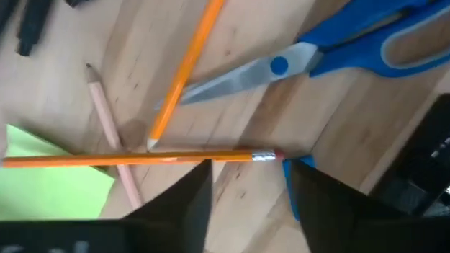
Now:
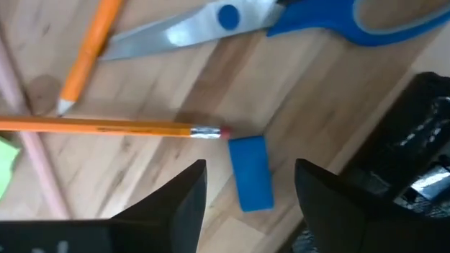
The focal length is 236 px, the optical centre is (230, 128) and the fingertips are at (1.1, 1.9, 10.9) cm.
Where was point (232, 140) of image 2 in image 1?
[285, 161]
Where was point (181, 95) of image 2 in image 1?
[241, 127]
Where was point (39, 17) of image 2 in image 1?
[131, 77]
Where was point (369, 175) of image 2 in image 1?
[406, 183]
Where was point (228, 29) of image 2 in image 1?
[278, 74]
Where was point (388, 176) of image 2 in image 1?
[423, 183]
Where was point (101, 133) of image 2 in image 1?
[175, 162]
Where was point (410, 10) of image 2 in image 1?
[428, 47]
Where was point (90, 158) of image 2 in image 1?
[166, 183]
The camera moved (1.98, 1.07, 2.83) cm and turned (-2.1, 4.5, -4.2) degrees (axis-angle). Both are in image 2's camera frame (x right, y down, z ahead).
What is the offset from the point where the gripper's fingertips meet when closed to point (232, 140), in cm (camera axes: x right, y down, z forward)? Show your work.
Match in image 1: (285, 161)
Lens distortion: small
Corrected for the turn = (285, 161) rotated by (2.1, -4.5, 4.2) degrees = (263, 155)
Parallax in x = 263 - 232 = 31 px
Pixels from centre = 263 - 230 = 33 px
Depth = (focal length · move right - pixels from centre · move ahead) / parallax = (236 · 1.98 - 33 · 2.83) / 31 = (467.28 - 93.39) / 31 = 373.89 / 31 = 12.1 cm
Right of the camera = (x - centre x) · depth / focal length = (232 - 230) · 12.1 / 236 = 0.1 cm
Down from the camera = (y - centre y) · depth / focal length = (140 - 128) · 12.1 / 236 = 0.6 cm
Offset = (right, down, depth) - fingertips = (0.1, 0.6, 12.1) - (1.1, 1.9, 10.9) = (-1.0, -1.3, 1.2) cm
Between the fingers? no
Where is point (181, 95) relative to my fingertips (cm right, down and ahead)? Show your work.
Match in image 1: (241, 127)
Lens distortion: small
Corrected for the turn = (241, 127) rotated by (2.1, -4.5, 4.2) degrees = (223, 118)
Parallax in x = 223 - 181 = 42 px
Pixels from centre = 223 - 230 = -7 px
Depth = (focal length · move right - pixels from centre · move ahead) / parallax = (236 · 1.98 - (-7) · 2.83) / 42 = (467.28 - (-19.81)) / 42 = 487.09 / 42 = 11.6 cm
Right of the camera = (x - centre x) · depth / focal length = (181 - 230) · 11.6 / 236 = -2.4 cm
Down from the camera = (y - centre y) · depth / focal length = (95 - 128) · 11.6 / 236 = -1.6 cm
Offset = (right, down, depth) - fingertips = (-2.4, -1.6, 11.6) - (1.1, 1.9, 10.9) = (-3.5, -3.5, 0.7) cm
Between the fingers? no
